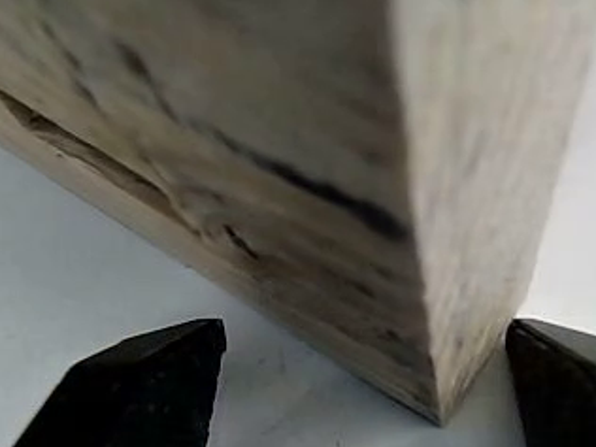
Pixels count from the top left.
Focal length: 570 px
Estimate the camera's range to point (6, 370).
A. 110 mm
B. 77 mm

A

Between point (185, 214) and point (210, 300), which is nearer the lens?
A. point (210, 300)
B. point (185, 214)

B

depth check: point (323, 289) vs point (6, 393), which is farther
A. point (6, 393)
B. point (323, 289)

A

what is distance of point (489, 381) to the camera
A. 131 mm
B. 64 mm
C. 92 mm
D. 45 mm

C

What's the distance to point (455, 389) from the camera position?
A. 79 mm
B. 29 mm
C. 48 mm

A

